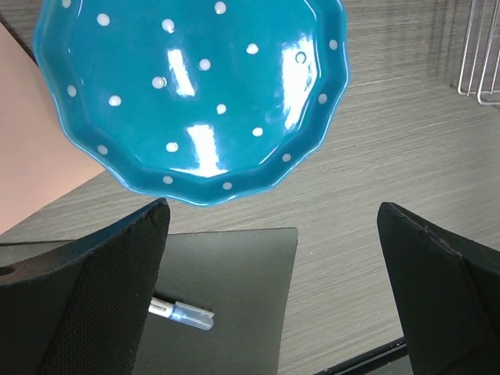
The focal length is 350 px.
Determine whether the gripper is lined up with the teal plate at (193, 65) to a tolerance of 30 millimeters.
Nope.
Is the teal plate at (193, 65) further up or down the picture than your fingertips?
Up.
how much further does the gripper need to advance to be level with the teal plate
Roughly 120 millimeters.
